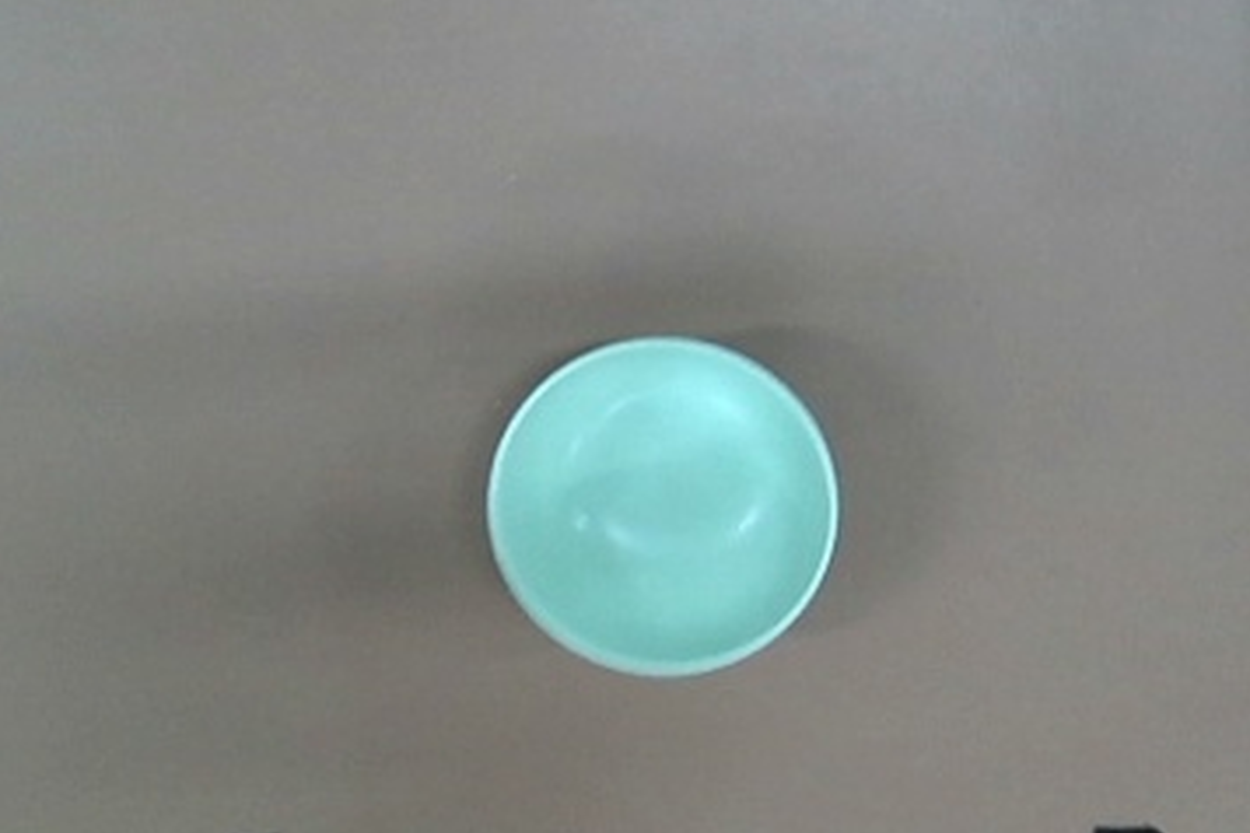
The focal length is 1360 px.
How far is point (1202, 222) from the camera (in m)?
0.545
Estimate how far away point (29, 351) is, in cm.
56.0
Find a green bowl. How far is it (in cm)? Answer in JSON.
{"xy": [660, 495], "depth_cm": 56.6}
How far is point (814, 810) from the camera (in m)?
0.598
